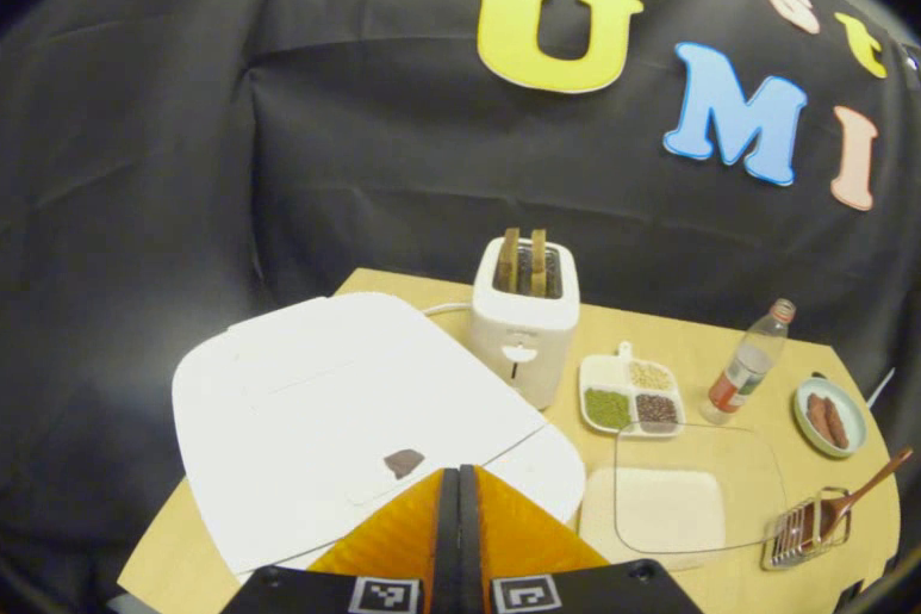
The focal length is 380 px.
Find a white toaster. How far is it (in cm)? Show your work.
Location: (521, 326)
Edge pixels: (471, 317), (573, 329)
Size in pixels = √((573 − 471)² + (329 − 317)²) = 103 px
True size ≈ 12.5 cm
Distance = focal length × true size ÷ size in pixels = 380 × 12.5 ÷ 103 = 46.1 cm
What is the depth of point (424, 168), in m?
0.782
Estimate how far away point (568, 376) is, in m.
0.584
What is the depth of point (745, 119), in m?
0.527
